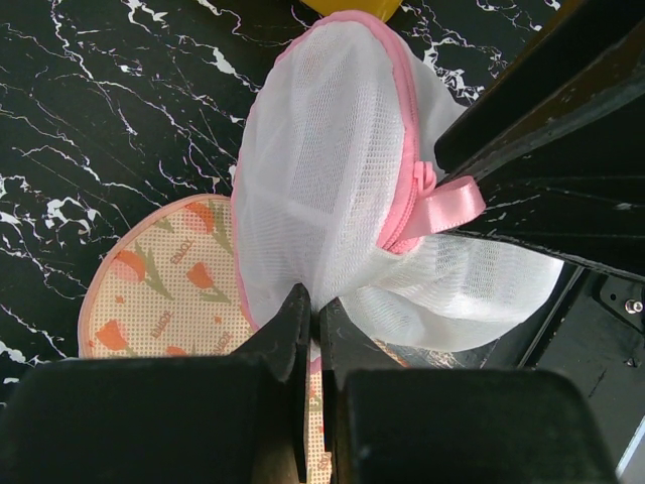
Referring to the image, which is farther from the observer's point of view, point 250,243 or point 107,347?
point 107,347

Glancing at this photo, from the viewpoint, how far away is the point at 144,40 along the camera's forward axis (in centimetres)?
34.5

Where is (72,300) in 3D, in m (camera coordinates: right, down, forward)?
(-0.209, 0.046, 0.322)

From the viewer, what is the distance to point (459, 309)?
0.173 meters

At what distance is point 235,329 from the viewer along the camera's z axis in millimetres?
308

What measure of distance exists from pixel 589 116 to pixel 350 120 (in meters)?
0.062

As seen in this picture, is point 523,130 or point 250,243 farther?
point 250,243

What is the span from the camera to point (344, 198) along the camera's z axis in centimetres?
11.6

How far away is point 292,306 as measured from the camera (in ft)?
0.384

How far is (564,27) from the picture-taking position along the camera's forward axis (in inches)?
4.04

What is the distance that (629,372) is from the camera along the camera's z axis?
375mm

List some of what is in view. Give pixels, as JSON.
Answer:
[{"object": "domed white-mesh laundry bag", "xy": [323, 171]}]

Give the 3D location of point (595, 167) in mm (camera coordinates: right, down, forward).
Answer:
(63, -18, 91)

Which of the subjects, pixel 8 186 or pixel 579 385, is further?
pixel 579 385

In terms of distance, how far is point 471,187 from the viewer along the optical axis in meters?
0.107

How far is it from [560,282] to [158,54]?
438 mm

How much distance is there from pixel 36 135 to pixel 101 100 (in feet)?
0.198

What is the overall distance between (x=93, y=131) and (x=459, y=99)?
33.5cm
